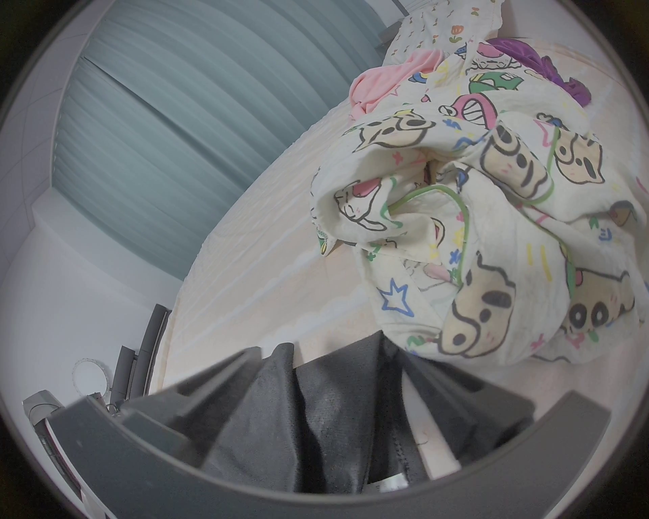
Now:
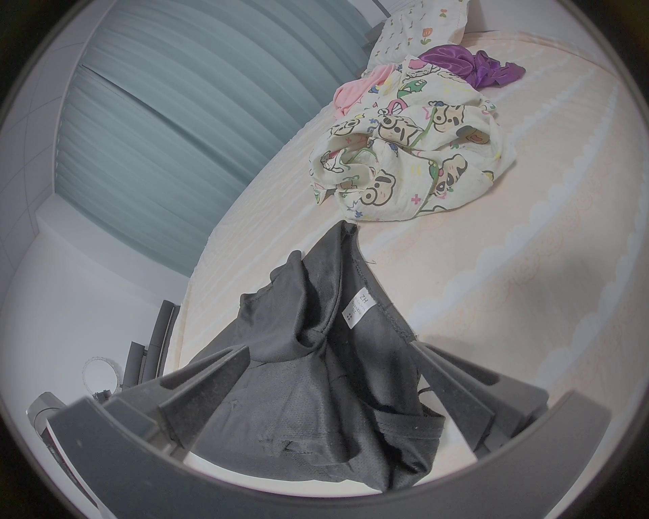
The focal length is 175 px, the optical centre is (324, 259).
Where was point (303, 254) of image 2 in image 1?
[298, 357]
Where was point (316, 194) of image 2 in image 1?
[321, 237]
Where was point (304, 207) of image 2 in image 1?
[301, 253]
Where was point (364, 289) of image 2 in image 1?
[401, 476]
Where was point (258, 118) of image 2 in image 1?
[260, 118]
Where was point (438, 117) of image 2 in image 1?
[562, 148]
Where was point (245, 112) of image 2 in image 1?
[246, 111]
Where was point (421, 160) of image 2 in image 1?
[545, 236]
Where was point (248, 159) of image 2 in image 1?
[248, 163]
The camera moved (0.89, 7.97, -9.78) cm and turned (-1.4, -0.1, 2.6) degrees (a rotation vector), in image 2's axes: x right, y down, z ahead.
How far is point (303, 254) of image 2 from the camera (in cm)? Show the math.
In image 1: (298, 357)
Lens distortion: too large to triangulate
Estimated depth ≈ 22.9 cm
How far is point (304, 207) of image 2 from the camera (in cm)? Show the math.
In image 1: (301, 253)
Lens distortion: small
Corrected for the turn = (301, 253) rotated by (1.4, 0.1, -2.6) degrees = (301, 250)
Disparity in y = 250 - 207 = 43 px
Pixels from centre = 250 - 259 = -9 px
Depth = (focal length * move down - pixels from centre * move ahead) / disparity = (175 * 7.97 - (-9) * (-9.78)) / 43 = (1394.75 - 88.02) / 43 = 1306.73 / 43 = 30.4 cm
